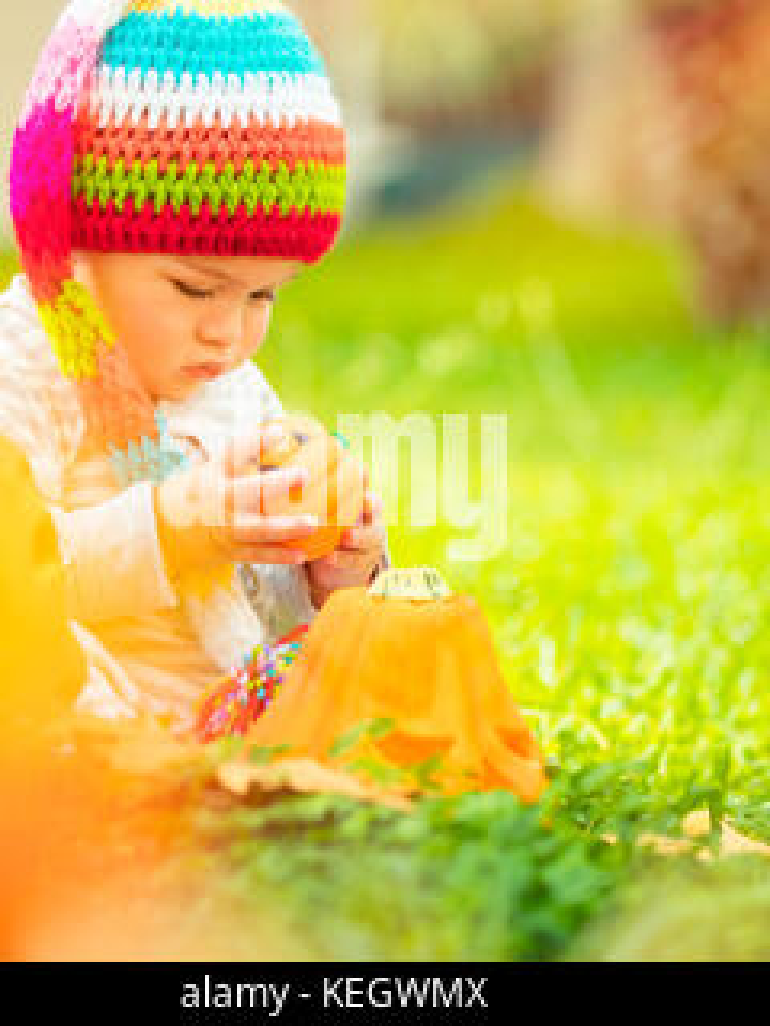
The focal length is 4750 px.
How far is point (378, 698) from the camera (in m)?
2.516
